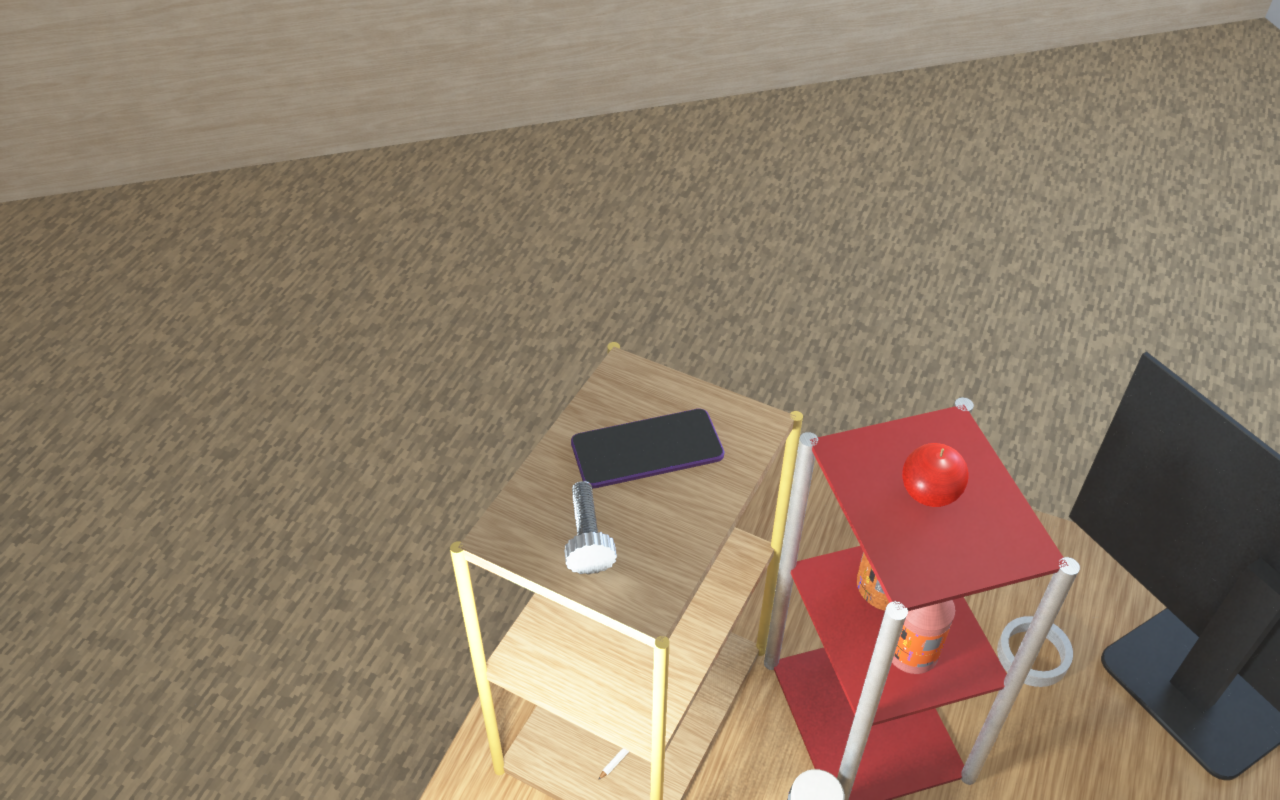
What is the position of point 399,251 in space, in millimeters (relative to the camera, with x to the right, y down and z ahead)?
(-710, -438, 3451)

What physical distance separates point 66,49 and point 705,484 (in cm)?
292.3

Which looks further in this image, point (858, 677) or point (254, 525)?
point (254, 525)

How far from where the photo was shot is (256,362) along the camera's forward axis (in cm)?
313.8

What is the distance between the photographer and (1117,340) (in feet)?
10.524

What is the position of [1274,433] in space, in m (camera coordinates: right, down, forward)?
(1.618, 0.085, 2.980)

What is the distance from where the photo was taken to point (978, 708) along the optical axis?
1557 millimetres

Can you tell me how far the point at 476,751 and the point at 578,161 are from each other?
2.553m

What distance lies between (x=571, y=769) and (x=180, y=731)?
1290mm

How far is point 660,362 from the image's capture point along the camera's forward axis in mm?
3144

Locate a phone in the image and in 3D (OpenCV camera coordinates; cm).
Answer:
(646, 448), at (0.7, 5.0, 121.3)

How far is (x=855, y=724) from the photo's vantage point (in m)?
1.270

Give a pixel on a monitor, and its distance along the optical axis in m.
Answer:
(1199, 560), 1.475 m

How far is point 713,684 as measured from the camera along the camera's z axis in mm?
1563

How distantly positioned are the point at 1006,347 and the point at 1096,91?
138.4 cm

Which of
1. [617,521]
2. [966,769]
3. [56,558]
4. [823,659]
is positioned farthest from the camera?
[56,558]

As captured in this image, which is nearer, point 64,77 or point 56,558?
point 56,558

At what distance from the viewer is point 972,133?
3.868 metres

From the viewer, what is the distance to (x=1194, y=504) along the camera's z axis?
1445mm
